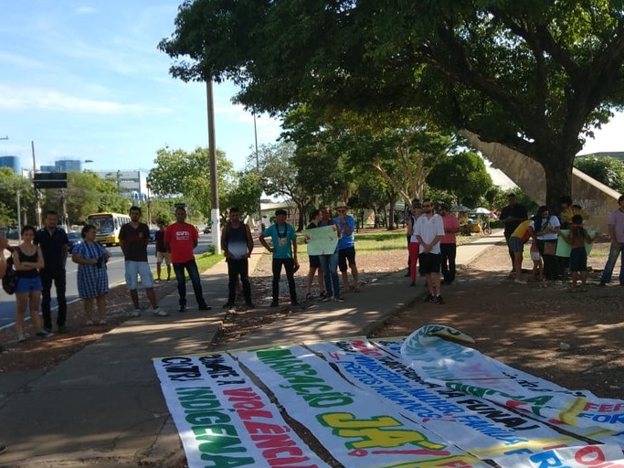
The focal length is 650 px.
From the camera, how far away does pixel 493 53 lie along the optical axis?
1481cm

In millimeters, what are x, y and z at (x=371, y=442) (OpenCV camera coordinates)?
(383, 1343, 4181)

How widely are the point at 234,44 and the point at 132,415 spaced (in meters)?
8.11

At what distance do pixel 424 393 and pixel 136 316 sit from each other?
598cm

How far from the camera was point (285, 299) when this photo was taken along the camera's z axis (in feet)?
39.1

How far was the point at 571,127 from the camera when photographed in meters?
12.9

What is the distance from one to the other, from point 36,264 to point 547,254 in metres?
8.82

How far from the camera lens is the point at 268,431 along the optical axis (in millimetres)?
4480

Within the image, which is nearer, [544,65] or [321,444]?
[321,444]

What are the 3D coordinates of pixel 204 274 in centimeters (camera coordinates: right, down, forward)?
(-290, 110, 1766)

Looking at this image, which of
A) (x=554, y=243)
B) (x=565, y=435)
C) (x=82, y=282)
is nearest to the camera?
(x=565, y=435)

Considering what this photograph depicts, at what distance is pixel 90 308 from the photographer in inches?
385

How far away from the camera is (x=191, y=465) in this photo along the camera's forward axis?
3.92 m

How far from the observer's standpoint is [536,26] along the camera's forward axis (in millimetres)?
12269

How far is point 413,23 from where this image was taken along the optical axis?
871 centimetres

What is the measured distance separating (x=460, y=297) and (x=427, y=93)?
18.9 ft

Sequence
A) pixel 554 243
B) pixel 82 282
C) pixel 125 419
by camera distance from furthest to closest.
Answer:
pixel 554 243, pixel 82 282, pixel 125 419

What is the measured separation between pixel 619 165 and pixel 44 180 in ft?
114

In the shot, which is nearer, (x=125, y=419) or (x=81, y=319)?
(x=125, y=419)

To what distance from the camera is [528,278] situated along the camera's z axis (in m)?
13.1

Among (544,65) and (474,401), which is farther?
(544,65)

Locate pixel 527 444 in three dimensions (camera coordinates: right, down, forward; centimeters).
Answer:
(135, 132, 405)

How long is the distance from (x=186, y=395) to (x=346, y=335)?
2.72 meters
